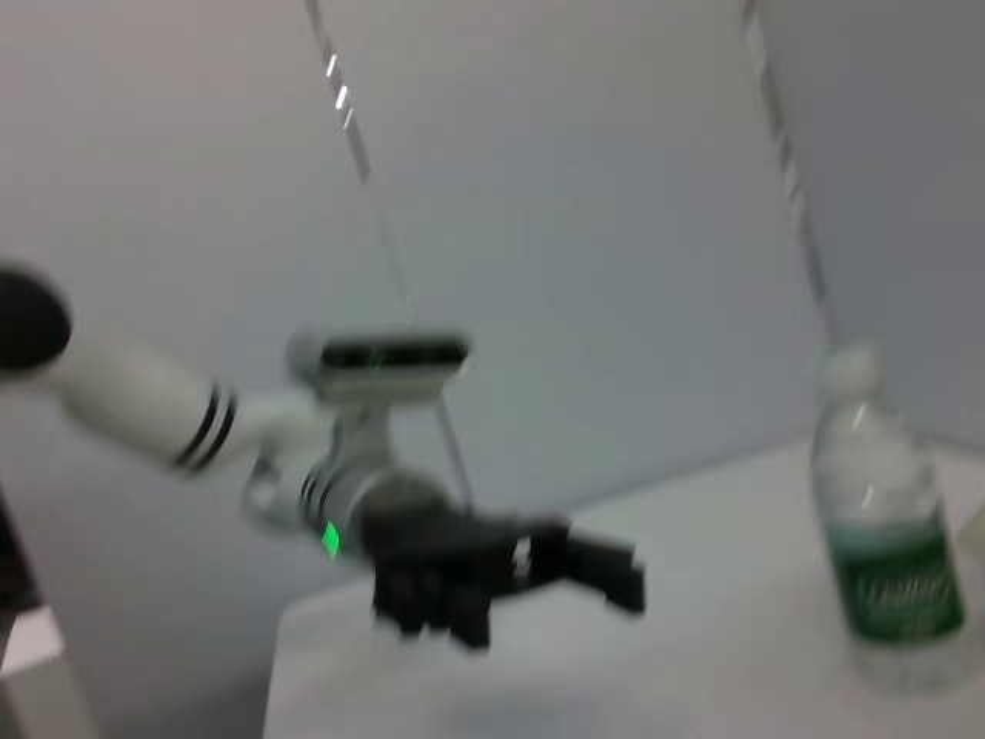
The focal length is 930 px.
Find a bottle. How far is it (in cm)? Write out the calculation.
Location: (878, 496)
Edges: (842, 348), (923, 690)
Apparent span = sqrt((923 - 842)^2 + (690 - 348)^2) = 351 px
Physical span: about 17.5 cm
Distance from the camera = focal length * physical span / apparent span = 930 * 17.5 / 351 = 46.4 cm
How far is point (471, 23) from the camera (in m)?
0.860
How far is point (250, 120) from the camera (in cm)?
83.2
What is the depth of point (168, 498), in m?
0.851
